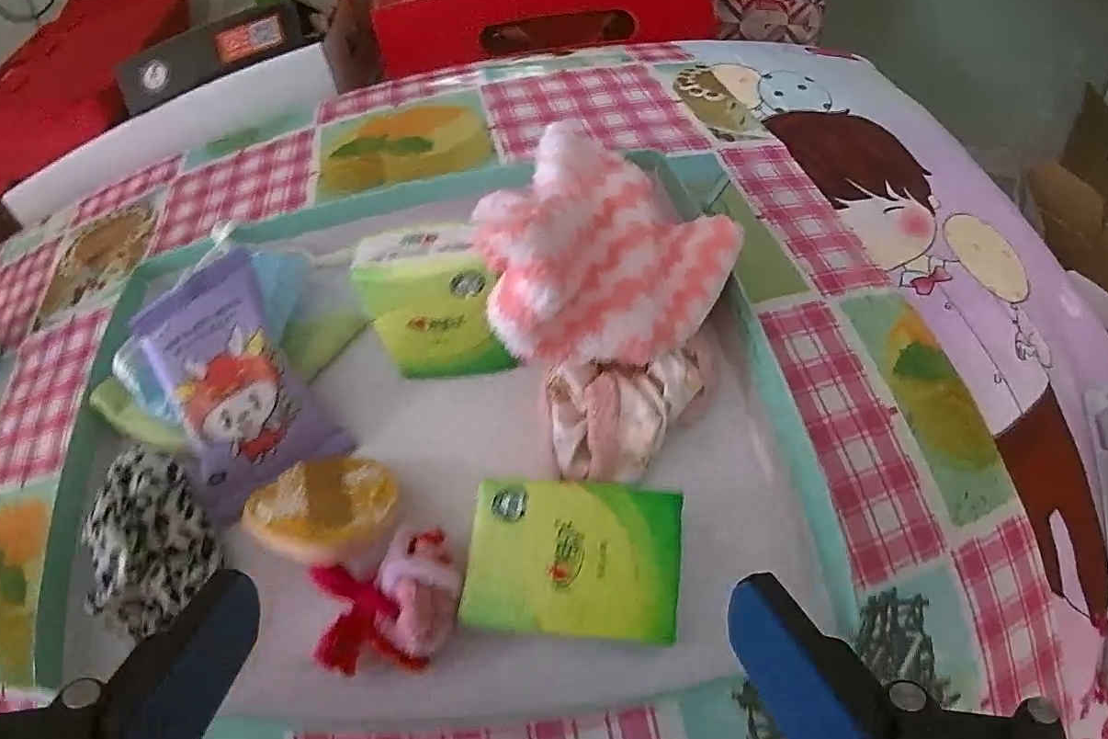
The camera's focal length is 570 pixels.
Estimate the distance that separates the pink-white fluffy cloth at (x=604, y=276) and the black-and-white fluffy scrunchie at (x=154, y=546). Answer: 18.4 cm.
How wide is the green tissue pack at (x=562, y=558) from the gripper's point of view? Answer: 6.1 cm.
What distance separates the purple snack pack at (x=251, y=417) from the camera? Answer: 19.9 cm.
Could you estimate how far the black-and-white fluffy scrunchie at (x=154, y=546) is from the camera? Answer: 17.4 cm.
